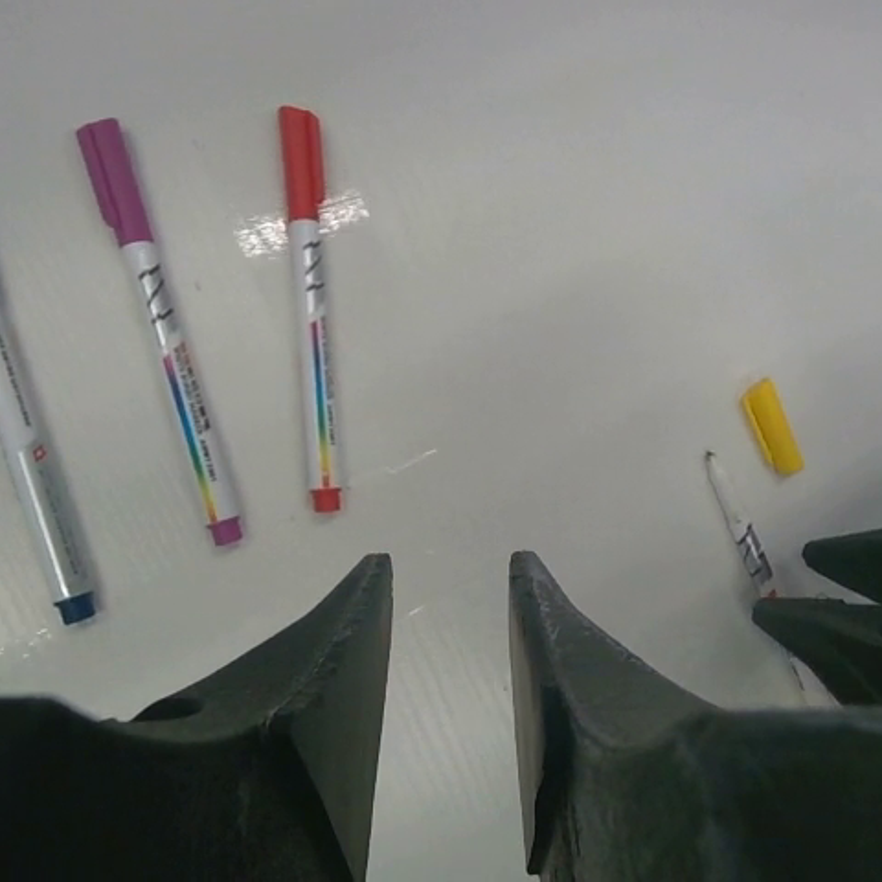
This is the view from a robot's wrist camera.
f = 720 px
TCP lateral offset to the red cap at 300,127: left: 56 millimetres
forward gripper travel left to the red cap at 300,127: 164 millimetres
